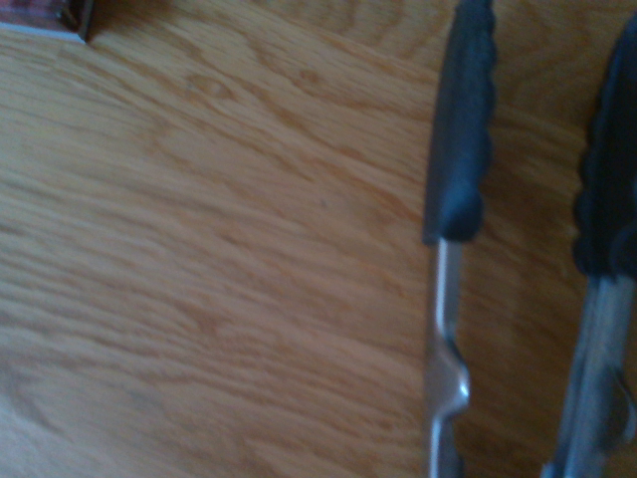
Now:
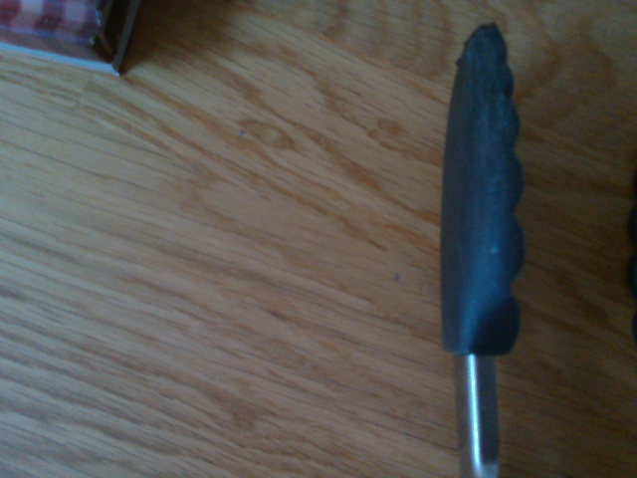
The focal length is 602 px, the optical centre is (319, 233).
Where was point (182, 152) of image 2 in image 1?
[141, 107]
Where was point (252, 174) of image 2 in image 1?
[201, 122]
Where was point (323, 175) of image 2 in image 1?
[261, 120]
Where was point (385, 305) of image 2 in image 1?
[317, 227]
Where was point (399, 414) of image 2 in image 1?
[330, 314]
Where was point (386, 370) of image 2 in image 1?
[319, 280]
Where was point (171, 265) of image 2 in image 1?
[139, 202]
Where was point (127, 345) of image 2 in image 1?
[108, 268]
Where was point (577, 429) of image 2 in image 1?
[477, 320]
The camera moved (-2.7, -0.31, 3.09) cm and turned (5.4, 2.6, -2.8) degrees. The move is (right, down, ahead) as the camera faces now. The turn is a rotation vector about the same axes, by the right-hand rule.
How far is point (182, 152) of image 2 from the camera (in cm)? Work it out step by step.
Match in image 1: (141, 107)
Lens distortion: small
Corrected for the turn = (141, 107) rotated by (-5.4, -2.6, 2.8) degrees = (119, 155)
Parallax in x = 119 - 182 = -63 px
Pixels from centre = 119 - 319 = -200 px
Depth = (focal length · move right - pixels from centre · move ahead) / parallax = (602 · (-2.7) - (-200) · 3.09) / (-63) = (-1625.4 - (-618)) / (-63) = -1007.4 / (-63) = 16.0 cm
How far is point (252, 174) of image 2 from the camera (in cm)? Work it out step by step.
Match in image 1: (201, 122)
Lens distortion: small
Corrected for the turn = (201, 122) rotated by (-5.4, -2.6, 2.8) degrees = (178, 173)
Parallax in x = 178 - 252 = -74 px
Pixels from centre = 178 - 319 = -141 px
Depth = (focal length · move right - pixels from centre · move ahead) / parallax = (602 · (-2.7) - (-141) · 3.09) / (-74) = (-1625.4 - (-435.69)) / (-74) = -1189.71 / (-74) = 16.1 cm
